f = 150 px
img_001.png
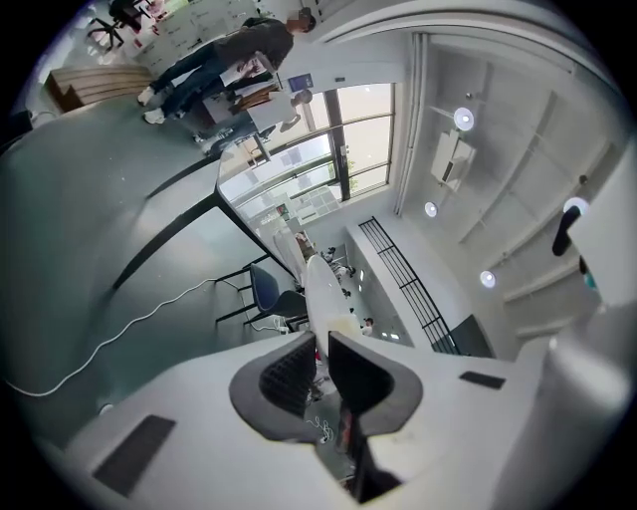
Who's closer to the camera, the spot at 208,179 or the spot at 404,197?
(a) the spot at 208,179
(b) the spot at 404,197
(a)
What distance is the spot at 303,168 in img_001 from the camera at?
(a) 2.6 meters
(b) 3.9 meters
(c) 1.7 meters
(b)
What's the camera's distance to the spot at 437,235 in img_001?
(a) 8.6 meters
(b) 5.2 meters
(b)
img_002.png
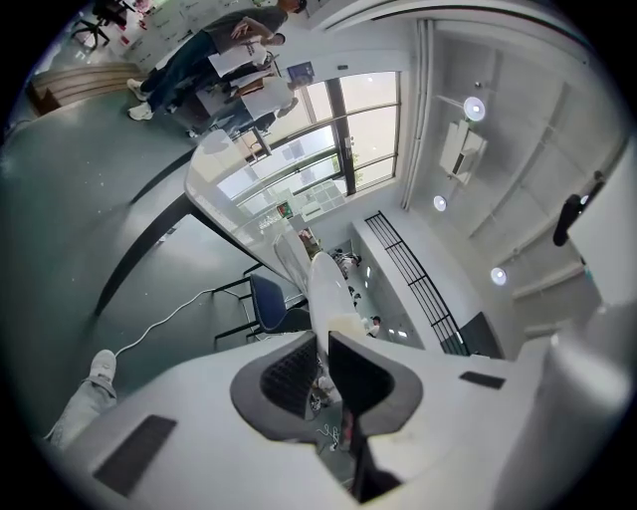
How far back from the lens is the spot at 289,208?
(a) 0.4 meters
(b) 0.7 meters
(b)
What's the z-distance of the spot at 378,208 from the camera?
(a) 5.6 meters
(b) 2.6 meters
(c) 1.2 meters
(a)
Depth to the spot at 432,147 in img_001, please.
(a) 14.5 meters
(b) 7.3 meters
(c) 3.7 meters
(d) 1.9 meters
(c)
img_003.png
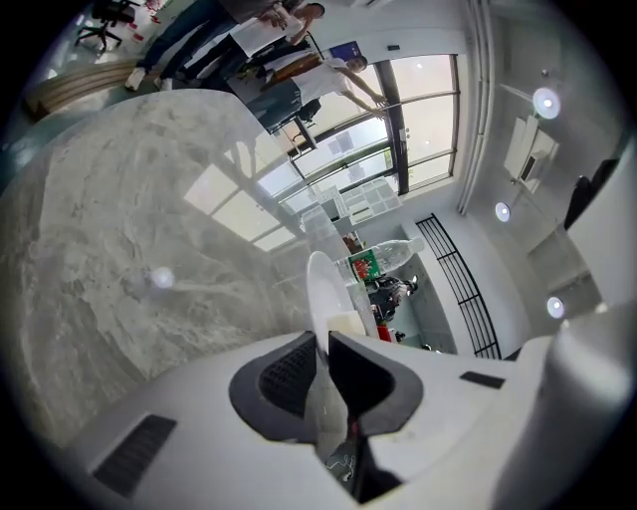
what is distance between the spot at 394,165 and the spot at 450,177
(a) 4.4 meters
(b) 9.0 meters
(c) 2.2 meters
(c)
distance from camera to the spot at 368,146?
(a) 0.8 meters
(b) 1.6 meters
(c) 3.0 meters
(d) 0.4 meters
(c)
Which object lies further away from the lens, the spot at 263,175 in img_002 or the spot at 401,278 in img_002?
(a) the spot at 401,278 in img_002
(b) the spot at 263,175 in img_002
(a)
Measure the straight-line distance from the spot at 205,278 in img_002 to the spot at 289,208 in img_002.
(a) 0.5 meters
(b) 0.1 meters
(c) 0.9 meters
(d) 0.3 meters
(c)
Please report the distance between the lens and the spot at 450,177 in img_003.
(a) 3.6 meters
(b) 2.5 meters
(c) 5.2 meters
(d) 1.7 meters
(a)
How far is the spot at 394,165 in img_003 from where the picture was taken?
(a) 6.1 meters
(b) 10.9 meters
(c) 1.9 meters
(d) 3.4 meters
(d)
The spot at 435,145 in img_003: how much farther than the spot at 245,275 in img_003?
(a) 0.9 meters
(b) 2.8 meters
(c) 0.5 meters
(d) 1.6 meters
(b)
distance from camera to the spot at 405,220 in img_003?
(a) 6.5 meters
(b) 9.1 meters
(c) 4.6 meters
(c)
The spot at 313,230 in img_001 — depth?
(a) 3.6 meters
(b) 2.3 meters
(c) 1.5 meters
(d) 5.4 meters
(d)
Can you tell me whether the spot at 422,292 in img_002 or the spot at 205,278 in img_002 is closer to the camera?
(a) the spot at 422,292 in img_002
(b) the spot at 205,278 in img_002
(b)
